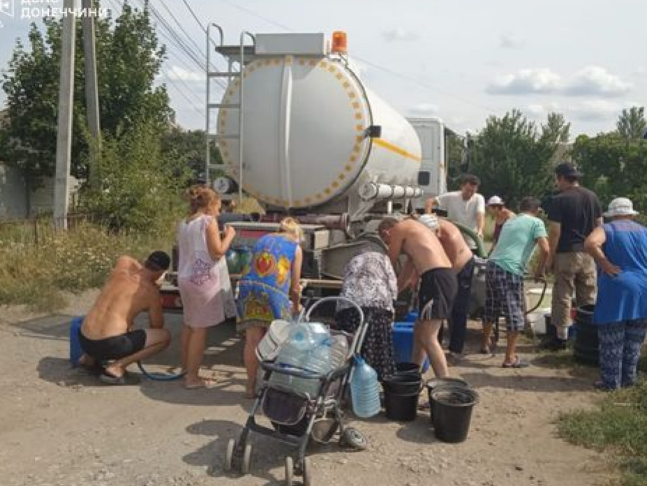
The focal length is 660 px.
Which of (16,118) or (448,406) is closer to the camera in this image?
(448,406)

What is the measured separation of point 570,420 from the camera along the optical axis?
505cm

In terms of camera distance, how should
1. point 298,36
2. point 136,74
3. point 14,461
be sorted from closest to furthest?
point 14,461 → point 298,36 → point 136,74

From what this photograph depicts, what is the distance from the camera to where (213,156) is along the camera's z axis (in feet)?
24.9

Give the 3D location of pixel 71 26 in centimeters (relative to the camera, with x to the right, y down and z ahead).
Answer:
(-401, -346, 1065)

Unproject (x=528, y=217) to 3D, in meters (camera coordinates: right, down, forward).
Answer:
(2.16, -0.27, 6.87)

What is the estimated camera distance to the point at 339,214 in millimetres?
7258

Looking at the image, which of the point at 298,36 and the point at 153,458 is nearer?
the point at 153,458

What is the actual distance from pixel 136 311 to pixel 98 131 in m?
7.69

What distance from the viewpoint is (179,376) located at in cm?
612

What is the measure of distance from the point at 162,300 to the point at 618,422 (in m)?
4.19

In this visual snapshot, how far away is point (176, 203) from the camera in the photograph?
44.3 feet

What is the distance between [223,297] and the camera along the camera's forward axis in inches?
231

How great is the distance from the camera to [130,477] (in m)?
4.09

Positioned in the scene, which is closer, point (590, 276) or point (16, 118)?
point (590, 276)

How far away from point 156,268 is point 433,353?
8.50 ft

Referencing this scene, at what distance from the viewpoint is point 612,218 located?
19.8 feet

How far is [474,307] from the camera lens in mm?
7744

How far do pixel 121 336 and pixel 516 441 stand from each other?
3.41m

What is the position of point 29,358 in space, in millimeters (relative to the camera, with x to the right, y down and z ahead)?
(-2944, 1156, 6658)

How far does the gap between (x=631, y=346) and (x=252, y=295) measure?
340 centimetres

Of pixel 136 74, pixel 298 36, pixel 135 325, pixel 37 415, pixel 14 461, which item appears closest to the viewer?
pixel 14 461

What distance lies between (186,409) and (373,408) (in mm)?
1550
